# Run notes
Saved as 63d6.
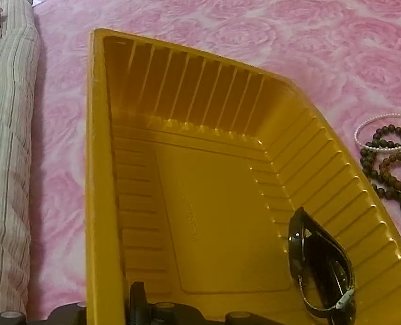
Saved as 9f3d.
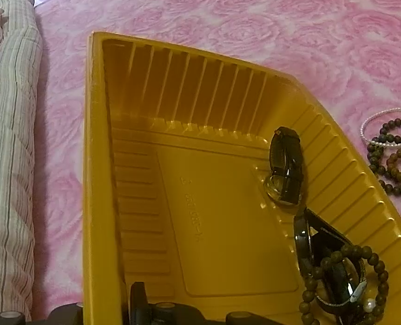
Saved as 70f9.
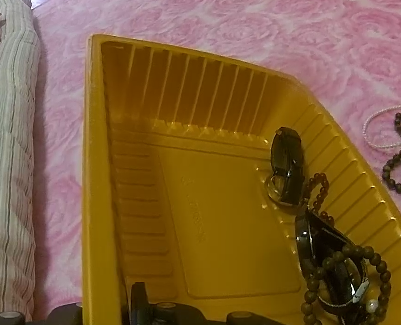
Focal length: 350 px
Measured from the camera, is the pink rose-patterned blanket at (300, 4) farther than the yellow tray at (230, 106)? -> yes
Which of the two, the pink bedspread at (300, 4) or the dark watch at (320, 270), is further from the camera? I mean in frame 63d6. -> pink bedspread
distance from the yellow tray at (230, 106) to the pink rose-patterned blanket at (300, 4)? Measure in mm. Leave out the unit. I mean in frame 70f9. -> 336
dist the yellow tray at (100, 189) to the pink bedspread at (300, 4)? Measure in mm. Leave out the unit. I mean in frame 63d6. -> 556
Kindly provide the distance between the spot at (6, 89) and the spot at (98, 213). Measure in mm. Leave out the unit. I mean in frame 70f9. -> 415
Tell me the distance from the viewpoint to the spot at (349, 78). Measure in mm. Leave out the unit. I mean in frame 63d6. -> 386
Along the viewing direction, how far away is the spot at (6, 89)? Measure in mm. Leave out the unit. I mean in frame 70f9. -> 444
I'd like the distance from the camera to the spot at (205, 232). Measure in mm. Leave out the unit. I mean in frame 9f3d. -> 229
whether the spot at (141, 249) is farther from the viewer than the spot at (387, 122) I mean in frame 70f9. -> no
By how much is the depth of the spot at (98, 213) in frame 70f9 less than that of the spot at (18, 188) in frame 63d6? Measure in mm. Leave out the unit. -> 194
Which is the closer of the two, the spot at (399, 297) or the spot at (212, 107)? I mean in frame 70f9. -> spot at (399, 297)
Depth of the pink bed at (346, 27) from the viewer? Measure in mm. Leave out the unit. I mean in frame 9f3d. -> 447
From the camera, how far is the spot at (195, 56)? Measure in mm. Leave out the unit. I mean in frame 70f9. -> 283
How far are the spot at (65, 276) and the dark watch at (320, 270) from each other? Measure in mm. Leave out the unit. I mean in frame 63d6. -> 221
